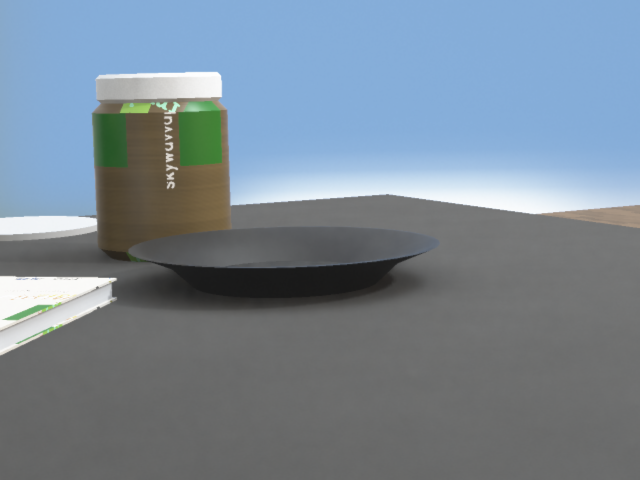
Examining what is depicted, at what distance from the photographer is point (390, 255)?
1.863 ft

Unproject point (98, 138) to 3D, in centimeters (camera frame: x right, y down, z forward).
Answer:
(-11.7, -5.4, 63.5)

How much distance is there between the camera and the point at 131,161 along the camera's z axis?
622 millimetres

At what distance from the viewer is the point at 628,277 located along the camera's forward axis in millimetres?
550

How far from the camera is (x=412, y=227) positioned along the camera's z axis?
759 mm

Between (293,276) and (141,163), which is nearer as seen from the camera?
(293,276)

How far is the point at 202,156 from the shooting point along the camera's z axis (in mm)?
630

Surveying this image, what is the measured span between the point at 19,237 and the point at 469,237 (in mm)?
274

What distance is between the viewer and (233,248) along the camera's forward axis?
60.2 centimetres

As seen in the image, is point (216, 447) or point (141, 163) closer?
point (216, 447)

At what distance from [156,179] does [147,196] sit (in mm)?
10

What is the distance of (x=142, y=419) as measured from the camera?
33.2 centimetres

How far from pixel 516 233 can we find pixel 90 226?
0.885 ft

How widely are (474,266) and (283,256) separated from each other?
0.095m

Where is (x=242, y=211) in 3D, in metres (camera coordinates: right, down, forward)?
(-0.057, -0.021, 0.880)

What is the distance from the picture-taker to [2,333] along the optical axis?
1.383 ft

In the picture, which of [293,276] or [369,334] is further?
[293,276]
